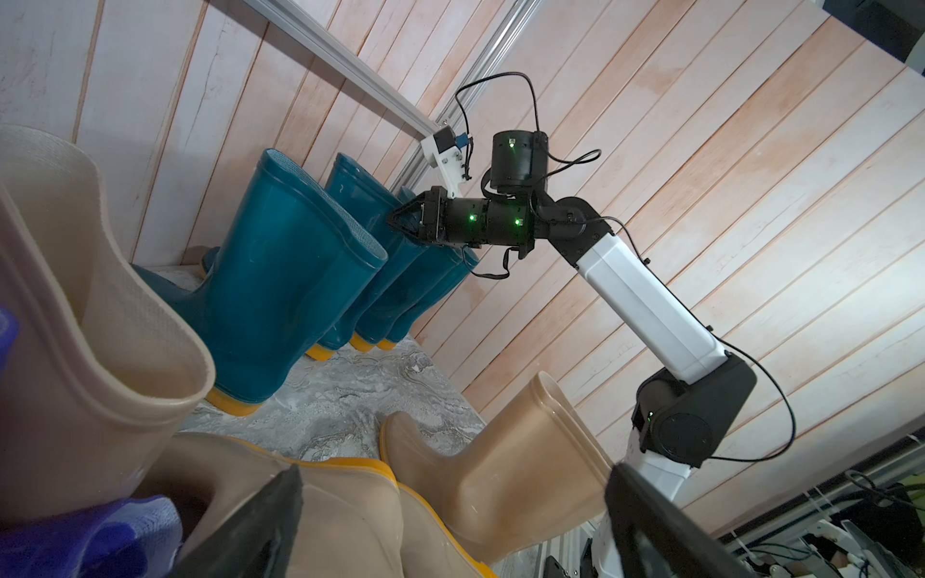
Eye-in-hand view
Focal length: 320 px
[request] Which of the two gets the smaller horizontal pixel coordinate, the beige boot near (518,488) or the dark teal rain boot near (297,259)?
[reply] the dark teal rain boot
[request] Were the photo printed and hung upside down on a wall, which of the dark teal rain boot near (297,259) or the beige boot near (518,488) would be seen nearer the floor?
[reply] the dark teal rain boot
[request] If a cord tied at the lens exactly reached the dark teal rain boot near (297,259), would it be too short for the beige shaft near (94,309)?
[reply] no
[request] If the camera were pointing due south, would the beige shaft near (94,309) be west or east of the dark teal rain boot near (297,259)?
[reply] east
[request] Assuming identical actual sizes, which would cover fewer pixels: the beige shaft near (94,309) or the beige boot near (518,488)?
[reply] the beige boot
[request] If I nudge the beige shaft near (94,309) horizontally to increase its separation from the gripper, does it move right or left?
[reply] left
